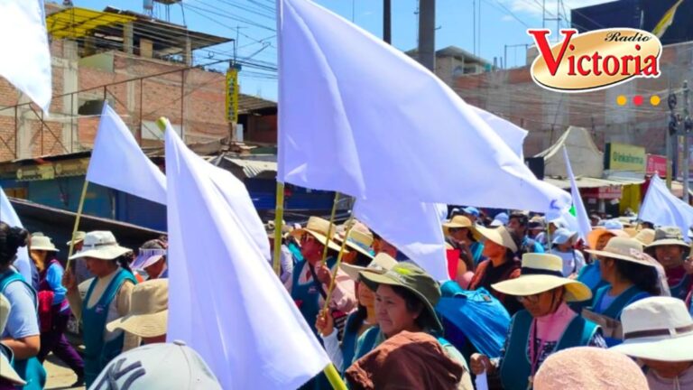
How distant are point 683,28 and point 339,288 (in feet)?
127

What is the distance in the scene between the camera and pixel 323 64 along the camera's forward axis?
10.6 feet

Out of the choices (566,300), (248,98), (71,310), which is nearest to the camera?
(566,300)

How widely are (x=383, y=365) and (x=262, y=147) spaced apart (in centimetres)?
1579

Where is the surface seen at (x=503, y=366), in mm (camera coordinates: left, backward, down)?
(-802, -3473, 880)

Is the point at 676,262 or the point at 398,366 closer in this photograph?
the point at 398,366

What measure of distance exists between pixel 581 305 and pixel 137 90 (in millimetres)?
24678

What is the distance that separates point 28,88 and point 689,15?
4021 cm

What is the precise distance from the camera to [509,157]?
11.2 ft

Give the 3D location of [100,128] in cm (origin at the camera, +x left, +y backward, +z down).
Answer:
(197, -543, -53)

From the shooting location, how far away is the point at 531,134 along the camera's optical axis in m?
34.1

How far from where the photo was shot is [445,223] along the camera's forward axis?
24.2 ft

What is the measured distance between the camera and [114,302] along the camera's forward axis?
410cm

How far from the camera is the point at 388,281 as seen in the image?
9.68 ft

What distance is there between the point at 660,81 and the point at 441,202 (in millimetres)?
32907

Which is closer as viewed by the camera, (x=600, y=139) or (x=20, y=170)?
(x=20, y=170)

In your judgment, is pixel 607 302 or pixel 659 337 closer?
pixel 659 337

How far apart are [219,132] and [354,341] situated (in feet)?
87.4

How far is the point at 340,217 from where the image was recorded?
42.7 ft

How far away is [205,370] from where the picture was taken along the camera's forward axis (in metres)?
1.54

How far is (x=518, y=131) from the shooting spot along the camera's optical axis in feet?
15.5

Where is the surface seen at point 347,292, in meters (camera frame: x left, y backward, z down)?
(-0.01, -4.24, 0.61)

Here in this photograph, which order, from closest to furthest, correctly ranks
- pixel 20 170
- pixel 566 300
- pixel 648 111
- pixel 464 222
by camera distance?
pixel 566 300, pixel 464 222, pixel 20 170, pixel 648 111
